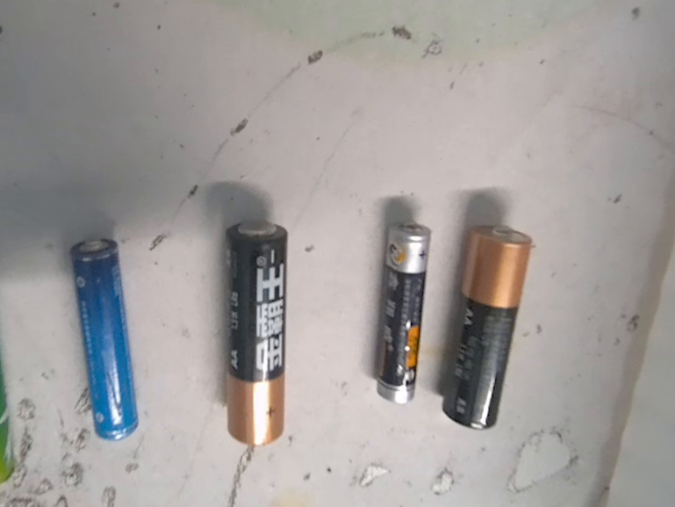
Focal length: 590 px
**How far away does the spot at (197, 319) sit from the point where this was shot? No need to be exact. Reply in plain English.**
The spot at (197, 319) lies at roughly 14 centimetres from the camera.

**Would you say the spot at (319, 256) lies more than 9.4 centimetres from where the camera is? (Y/N)**
Y.

**Relative to the camera, is the spot at (3, 58) farther off than the spot at (505, 84)? (Y/N)**
N.

**Not the pixel distance, the real one: how far is the spot at (505, 84) from the spot at (319, 256)? No need to be exact. Reply in plain English.**
In the real scene, the spot at (505, 84) and the spot at (319, 256) are separated by 6 centimetres, point to point.

**How far off is the spot at (241, 445) from the spot at (3, 58)? No need to be exact. Reply in plain English.**
Straight-line distance, the spot at (3, 58) to the spot at (241, 445): 11 centimetres.

**Measure how much further back the spot at (421, 401) is relative to the spot at (236, 147). No need to be exact. Reply in plain English.**
The difference in camera distance, the spot at (421, 401) minus the spot at (236, 147), is 4 centimetres.

**Judge whether the spot at (241, 445) lies more than 33 centimetres away from the camera. (Y/N)**
N.

**What is the true 3D distance from the spot at (197, 319) to the spot at (236, 147)? No need to be exact. Reply in plain English.**
Going straight from the spot at (197, 319) to the spot at (236, 147) covers 4 centimetres.

